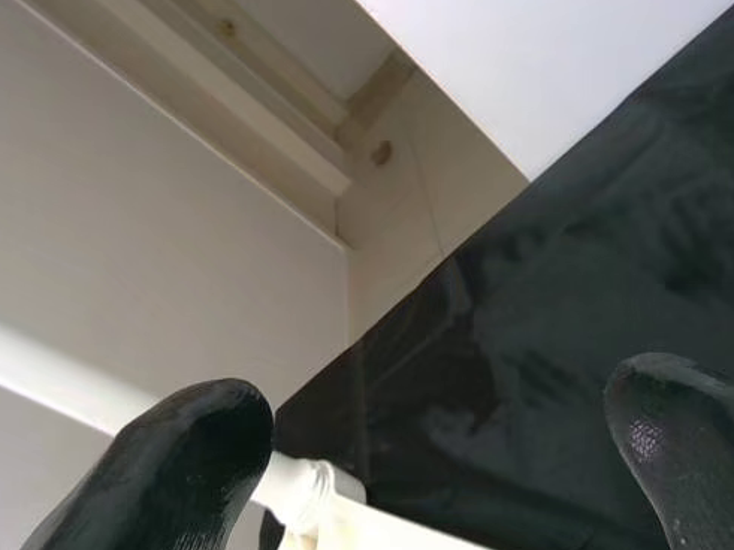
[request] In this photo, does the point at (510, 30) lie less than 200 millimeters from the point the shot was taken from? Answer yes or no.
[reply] No
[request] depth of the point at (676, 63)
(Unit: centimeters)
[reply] 52.8 centimeters.
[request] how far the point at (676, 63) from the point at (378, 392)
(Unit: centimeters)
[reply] Close to 40.5 centimeters.
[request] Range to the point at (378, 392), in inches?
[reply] Looks like 24.1 inches.
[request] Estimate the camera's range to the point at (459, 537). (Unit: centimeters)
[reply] I'd estimate 39.4 centimeters.
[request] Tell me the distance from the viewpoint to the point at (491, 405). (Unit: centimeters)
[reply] Close to 46.2 centimeters.
